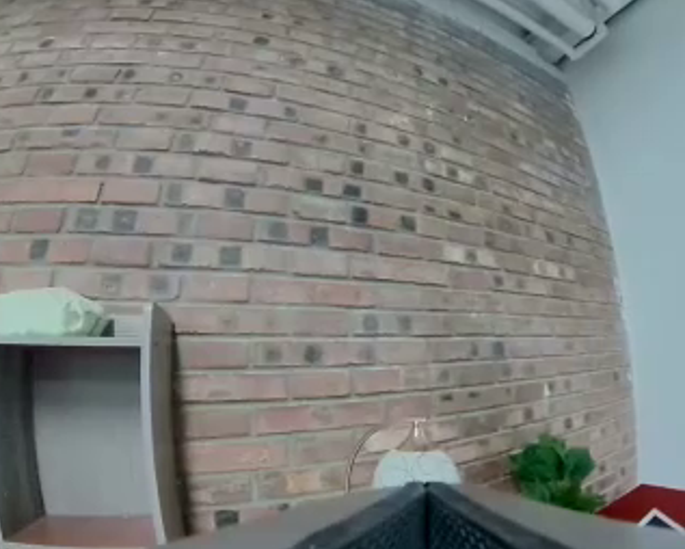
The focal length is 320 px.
**What's the distance between the surface at [593, 76] and the surface at [217, 100]?**
63.2 inches.

**What's the distance between the surface at [463, 91] and the surface at [439, 305]?**
29.6 inches.

**What's the distance between the surface at [405, 454] and the surface at [247, 362]?**
12.5 inches.

**So is the surface at [593, 76] further from the camera than 30 inches, would you say? Reply YES or NO.**
YES.

**nearer the camera? the surface at [217, 100] or the surface at [405, 454]**
The surface at [405, 454].

